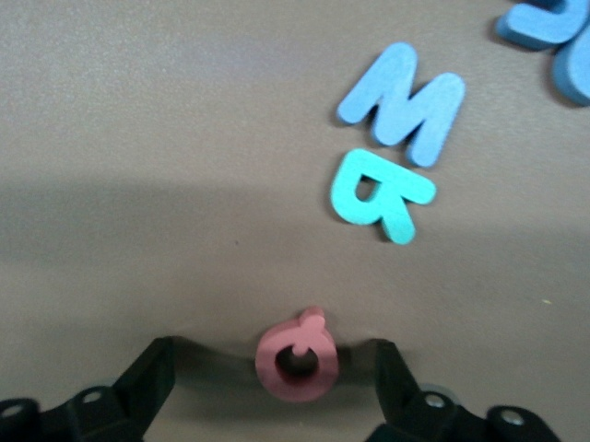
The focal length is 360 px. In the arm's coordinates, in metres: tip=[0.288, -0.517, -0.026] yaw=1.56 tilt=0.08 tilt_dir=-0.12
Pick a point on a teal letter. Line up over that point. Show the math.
Teal letter: pixel (378, 195)
Spot straight below the gripper: (275, 359)
Error right in the picture ≈ 0.041 m
Error up in the picture ≈ 0.077 m
Picture right, in the arm's axes = (cos(yaw), sin(yaw)) = (cos(1.56), sin(1.56)) = (0.011, 1.000)
Picture up, in the arm's axes = (-sin(yaw), cos(yaw)) = (-1.000, 0.011)
Move = error right × picture right + error up × picture up = 0.041 × (0.011, 1.000) + 0.077 × (-1.000, 0.011) = (-0.077, 0.042) m
New position = tip + move = (0.288, -0.517) + (-0.077, 0.042) = (0.211, -0.475) m
Length of the move = √((-0.077)² + 0.042²) = 0.088 m
Lined up already (within 0.02 m)? 0.088 ≥ 0.02, so no
